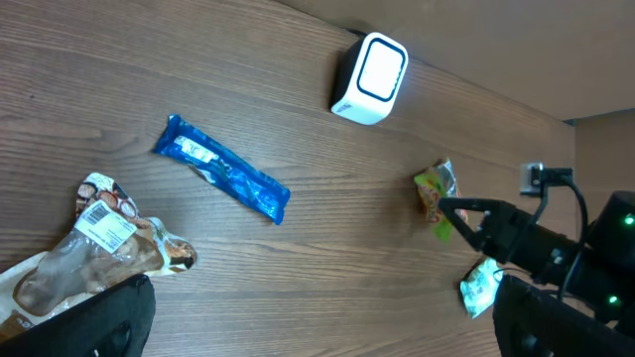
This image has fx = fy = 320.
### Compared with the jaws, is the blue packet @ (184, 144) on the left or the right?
Left

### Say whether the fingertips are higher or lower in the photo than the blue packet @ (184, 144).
Lower

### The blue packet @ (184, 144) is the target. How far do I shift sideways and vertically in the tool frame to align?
16.7 centimeters left, then 6.3 centimeters down

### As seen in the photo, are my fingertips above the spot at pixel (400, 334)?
Yes

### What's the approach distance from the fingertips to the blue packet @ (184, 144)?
30.4 centimeters

